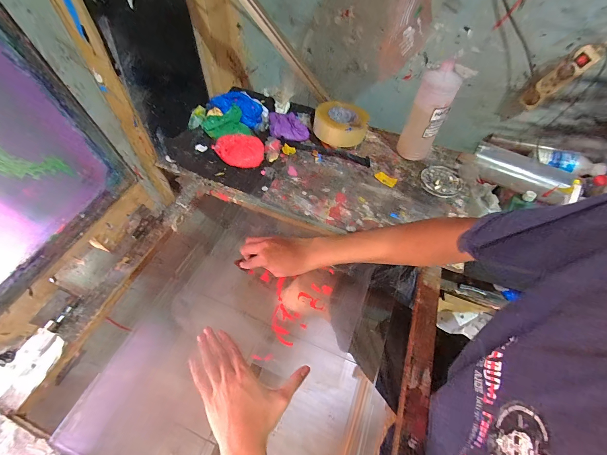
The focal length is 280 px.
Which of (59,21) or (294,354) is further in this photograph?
(294,354)

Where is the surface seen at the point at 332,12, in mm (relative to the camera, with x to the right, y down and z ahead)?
(97, -706, 912)

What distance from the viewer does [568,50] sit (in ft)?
2.445

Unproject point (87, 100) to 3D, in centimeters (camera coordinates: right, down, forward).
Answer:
(-38.4, -22.5, 49.3)

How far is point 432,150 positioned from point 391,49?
15.36 inches

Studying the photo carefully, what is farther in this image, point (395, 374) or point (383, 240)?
point (395, 374)

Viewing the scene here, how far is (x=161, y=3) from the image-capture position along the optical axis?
27.89 inches

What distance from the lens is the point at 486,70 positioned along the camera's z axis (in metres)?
0.851

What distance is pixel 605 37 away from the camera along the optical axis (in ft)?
2.332

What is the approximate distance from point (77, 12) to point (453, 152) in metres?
0.835

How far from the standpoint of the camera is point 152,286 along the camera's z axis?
0.843m

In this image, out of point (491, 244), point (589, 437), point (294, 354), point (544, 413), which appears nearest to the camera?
point (589, 437)

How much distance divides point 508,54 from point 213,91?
0.890 metres

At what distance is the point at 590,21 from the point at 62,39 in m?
1.145

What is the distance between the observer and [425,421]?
412 millimetres

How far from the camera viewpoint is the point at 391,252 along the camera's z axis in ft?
1.452

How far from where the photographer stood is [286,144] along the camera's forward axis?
737 mm

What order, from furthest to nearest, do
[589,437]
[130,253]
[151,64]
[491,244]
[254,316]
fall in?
1. [254,316]
2. [151,64]
3. [130,253]
4. [491,244]
5. [589,437]

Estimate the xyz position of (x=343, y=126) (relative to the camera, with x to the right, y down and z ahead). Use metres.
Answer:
(0.101, -0.253, 0.697)

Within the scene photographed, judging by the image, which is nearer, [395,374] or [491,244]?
[491,244]

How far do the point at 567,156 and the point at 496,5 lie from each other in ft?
1.642

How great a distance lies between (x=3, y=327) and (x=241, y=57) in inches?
34.19

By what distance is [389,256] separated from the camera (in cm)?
44.7
